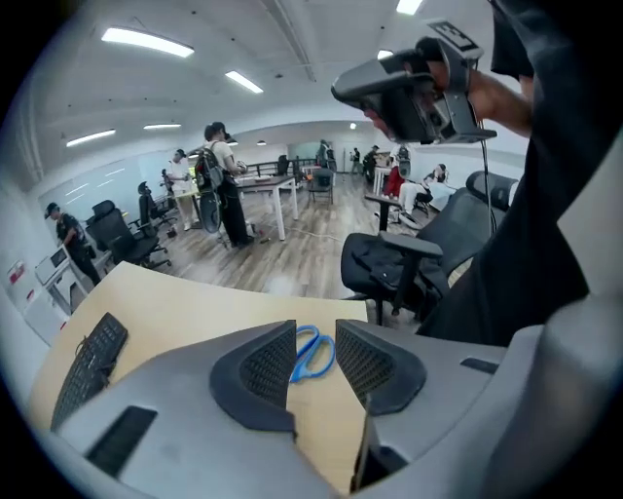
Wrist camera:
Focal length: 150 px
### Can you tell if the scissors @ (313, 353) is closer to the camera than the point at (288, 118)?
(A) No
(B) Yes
B

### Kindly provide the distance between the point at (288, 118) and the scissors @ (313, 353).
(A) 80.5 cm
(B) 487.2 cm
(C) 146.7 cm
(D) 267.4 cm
B

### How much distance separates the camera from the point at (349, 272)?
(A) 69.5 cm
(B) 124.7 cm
A

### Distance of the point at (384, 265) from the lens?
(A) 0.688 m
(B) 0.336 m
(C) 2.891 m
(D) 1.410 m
A

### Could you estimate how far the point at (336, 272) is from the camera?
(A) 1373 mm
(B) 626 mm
A

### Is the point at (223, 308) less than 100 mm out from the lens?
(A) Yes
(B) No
B

